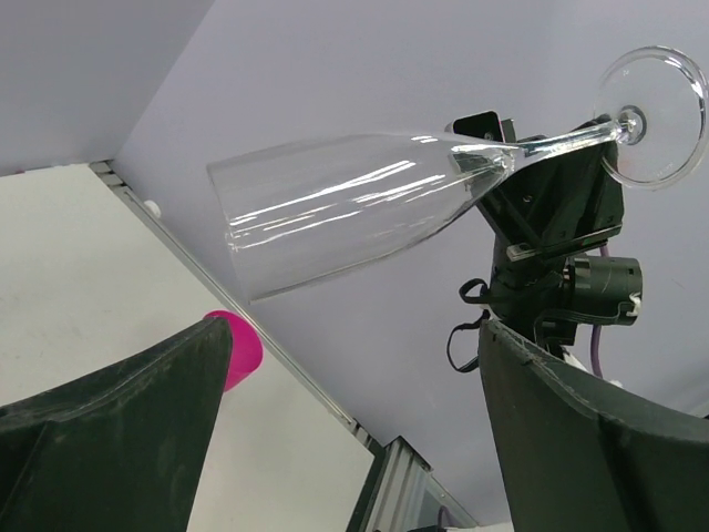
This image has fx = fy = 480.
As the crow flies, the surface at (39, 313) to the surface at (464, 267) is 587 mm.
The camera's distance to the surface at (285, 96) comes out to 763 mm.
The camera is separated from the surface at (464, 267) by 758 mm.
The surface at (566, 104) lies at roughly 661 mm from the camera.
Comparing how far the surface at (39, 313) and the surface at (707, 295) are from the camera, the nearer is the surface at (39, 313).
